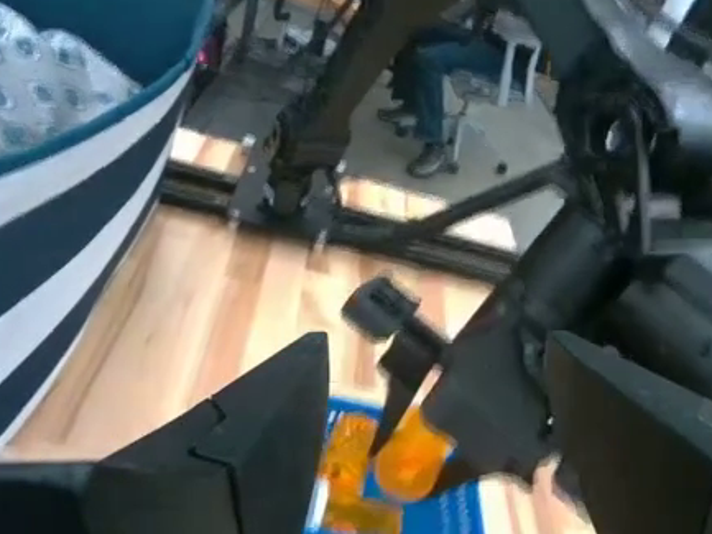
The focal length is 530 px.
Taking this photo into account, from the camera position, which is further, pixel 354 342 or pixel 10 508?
pixel 354 342

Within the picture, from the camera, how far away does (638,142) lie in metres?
0.222

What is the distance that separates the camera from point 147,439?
2.60 inches

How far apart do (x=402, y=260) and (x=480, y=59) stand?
6.591 feet

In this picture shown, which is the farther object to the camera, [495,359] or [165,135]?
[165,135]

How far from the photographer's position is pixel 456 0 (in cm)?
42.4

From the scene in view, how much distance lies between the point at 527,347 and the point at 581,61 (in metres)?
0.146

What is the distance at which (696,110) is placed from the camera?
9.00 inches

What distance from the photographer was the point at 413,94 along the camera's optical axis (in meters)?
2.614

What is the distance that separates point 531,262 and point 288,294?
14.55 inches

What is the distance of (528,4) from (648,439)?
283 mm

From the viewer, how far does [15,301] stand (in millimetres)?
308

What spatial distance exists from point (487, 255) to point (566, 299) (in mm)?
498

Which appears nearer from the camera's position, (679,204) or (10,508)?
(10,508)

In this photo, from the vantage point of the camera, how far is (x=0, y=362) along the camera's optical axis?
32.7 centimetres

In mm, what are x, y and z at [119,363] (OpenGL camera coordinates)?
(-204, -84, -477)

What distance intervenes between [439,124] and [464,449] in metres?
2.586

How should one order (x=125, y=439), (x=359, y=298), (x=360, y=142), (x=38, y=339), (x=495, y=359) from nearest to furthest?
(x=495, y=359) → (x=359, y=298) → (x=38, y=339) → (x=125, y=439) → (x=360, y=142)

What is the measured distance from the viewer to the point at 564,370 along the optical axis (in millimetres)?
94

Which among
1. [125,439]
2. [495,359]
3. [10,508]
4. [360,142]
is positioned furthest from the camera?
[360,142]

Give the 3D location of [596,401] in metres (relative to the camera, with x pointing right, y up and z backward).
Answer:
(0.038, -0.022, -0.082)

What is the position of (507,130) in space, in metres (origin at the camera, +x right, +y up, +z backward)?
(1.034, 0.932, -3.553)

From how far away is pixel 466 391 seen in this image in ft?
0.832
